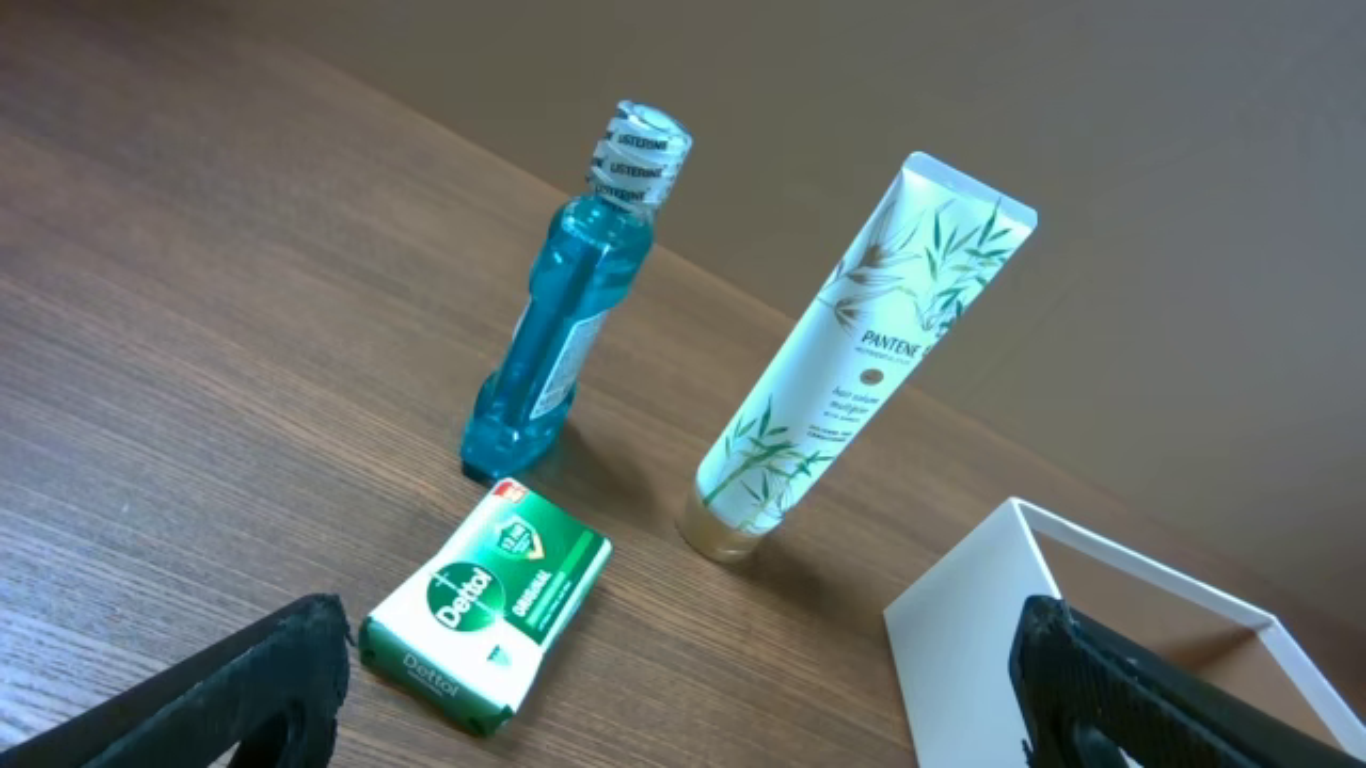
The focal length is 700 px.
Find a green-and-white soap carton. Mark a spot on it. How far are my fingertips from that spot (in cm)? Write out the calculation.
Where the fingertips would meet: pixel (676, 630), depth ≈ 9.5 cm
Green-and-white soap carton: pixel (462, 630), depth ≈ 23.1 cm
Ahead = object depth − fingertip depth = 23.1 − 9.5 = 13.6 cm
Right of the fingertips ≈ -7.3 cm
Down from the fingertips ≈ 4.8 cm
Straight-line distance = √(ahead² + right² + down²) = √(13.6² + (-7.3)² + 4.8²) = 16.2 cm
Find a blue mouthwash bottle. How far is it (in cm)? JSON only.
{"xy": [594, 248], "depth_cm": 25.8}
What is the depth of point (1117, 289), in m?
0.575
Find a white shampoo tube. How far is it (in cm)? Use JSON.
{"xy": [946, 227], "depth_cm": 26.4}
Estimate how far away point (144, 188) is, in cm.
35.9
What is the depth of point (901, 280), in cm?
27.2
